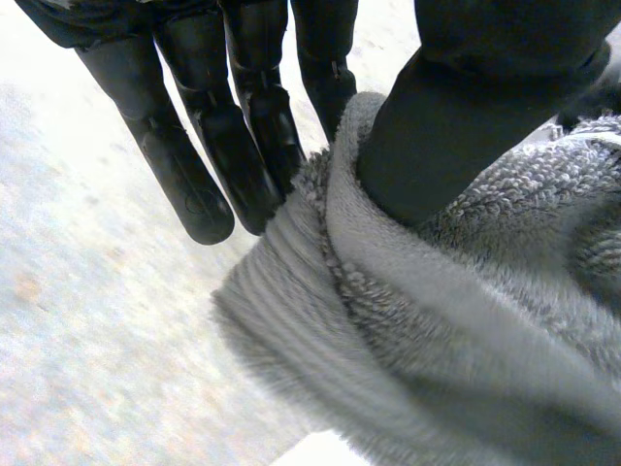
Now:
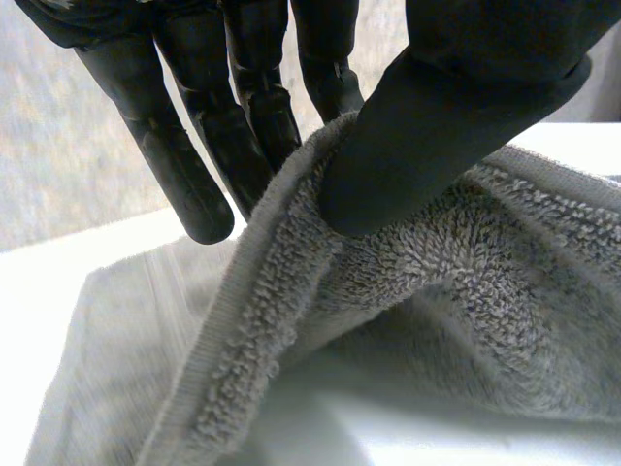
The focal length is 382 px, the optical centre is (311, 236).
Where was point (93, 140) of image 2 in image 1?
[154, 446]
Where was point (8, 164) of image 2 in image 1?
out of view
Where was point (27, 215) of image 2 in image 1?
out of view
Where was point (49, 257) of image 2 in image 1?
out of view
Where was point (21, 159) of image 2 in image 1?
out of view
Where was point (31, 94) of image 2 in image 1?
[88, 424]
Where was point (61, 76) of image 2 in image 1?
[115, 393]
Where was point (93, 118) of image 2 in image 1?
[151, 423]
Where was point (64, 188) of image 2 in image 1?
out of view
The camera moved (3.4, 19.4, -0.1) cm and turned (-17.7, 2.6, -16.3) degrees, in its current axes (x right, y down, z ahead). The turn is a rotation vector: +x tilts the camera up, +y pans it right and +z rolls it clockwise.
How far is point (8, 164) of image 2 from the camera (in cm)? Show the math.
In image 1: out of view, so can't triangulate
Estimated depth: about 53.5 cm
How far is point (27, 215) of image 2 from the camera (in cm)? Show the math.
In image 1: out of view, so can't triangulate
Estimated depth: about 56.0 cm
